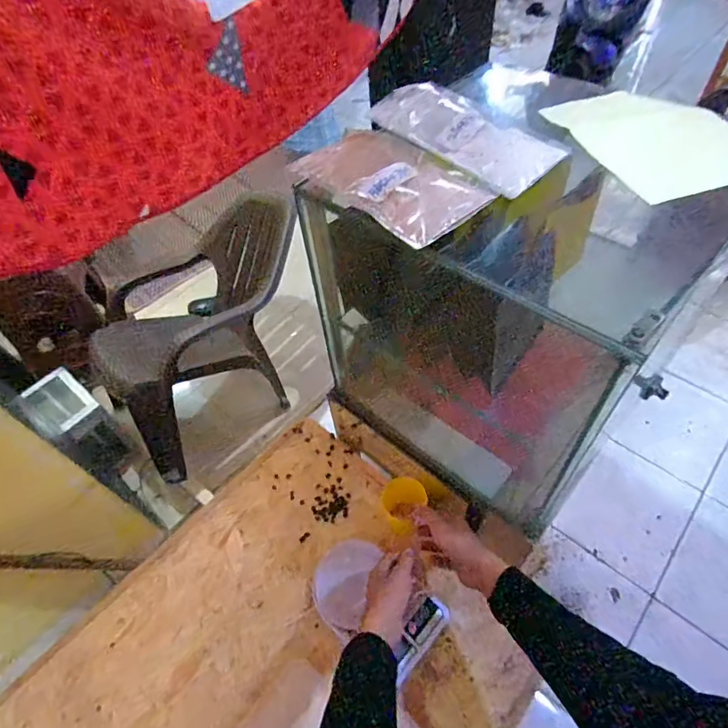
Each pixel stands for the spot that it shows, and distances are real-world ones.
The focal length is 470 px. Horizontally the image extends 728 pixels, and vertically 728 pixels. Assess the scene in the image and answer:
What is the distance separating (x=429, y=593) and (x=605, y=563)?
0.945 m

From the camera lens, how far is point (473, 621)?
27.84 inches

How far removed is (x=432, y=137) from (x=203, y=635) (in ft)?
2.522

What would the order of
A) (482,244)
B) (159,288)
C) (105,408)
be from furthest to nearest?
(159,288)
(105,408)
(482,244)

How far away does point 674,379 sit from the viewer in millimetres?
1702

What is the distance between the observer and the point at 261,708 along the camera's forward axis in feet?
2.176

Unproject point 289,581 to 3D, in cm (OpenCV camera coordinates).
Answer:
(-12.0, 35.1, 75.8)

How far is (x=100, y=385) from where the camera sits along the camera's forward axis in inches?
63.84

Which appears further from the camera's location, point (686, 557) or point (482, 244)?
point (686, 557)

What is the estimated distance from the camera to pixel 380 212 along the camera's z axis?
1.477ft

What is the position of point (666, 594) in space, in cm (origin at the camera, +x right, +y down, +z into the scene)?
(86.7, 66.0, 134.6)

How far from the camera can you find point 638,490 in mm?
1508

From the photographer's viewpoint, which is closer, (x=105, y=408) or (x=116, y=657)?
(x=116, y=657)

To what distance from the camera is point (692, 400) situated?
1676 millimetres

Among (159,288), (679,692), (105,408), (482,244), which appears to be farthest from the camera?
(159,288)

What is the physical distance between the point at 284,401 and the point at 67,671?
3.560ft

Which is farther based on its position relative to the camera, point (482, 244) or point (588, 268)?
point (588, 268)

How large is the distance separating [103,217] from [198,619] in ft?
2.296

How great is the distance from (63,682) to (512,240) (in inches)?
35.40

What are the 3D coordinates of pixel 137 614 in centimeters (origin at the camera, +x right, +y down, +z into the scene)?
(-36.3, 40.1, 75.4)

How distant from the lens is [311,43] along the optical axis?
1.098 m

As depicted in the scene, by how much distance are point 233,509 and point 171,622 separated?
19.2 cm

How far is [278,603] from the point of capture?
74.1 cm
